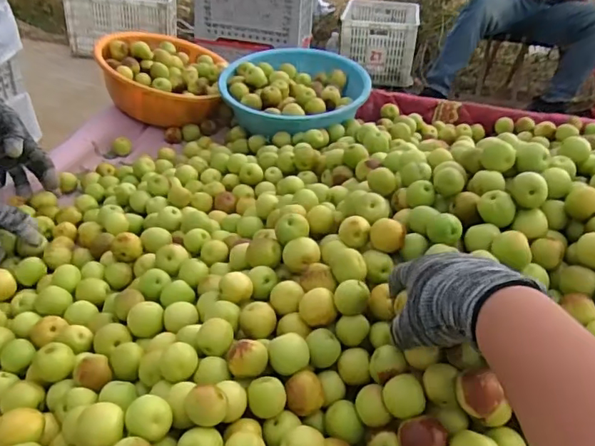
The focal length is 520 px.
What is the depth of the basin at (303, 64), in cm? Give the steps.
Opposite edges: (224, 103), (370, 76)
Real size ≈ 27.6 cm
Apparent size = √((370 − 224)² + (103 − 76)²) = 148 px
Depth = focal length × real size ÷ apparent size = 520 × 27.6 ÷ 148 = 97.0 cm
